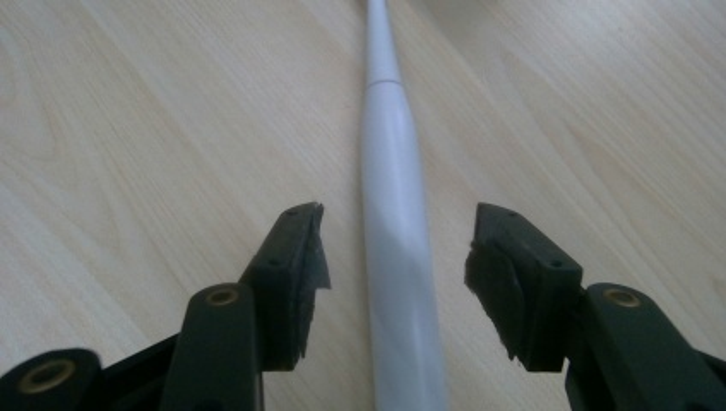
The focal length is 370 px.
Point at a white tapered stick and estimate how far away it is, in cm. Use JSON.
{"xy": [404, 322], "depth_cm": 13.5}
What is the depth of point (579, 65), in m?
0.193
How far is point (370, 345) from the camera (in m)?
0.149
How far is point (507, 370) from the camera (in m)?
0.154
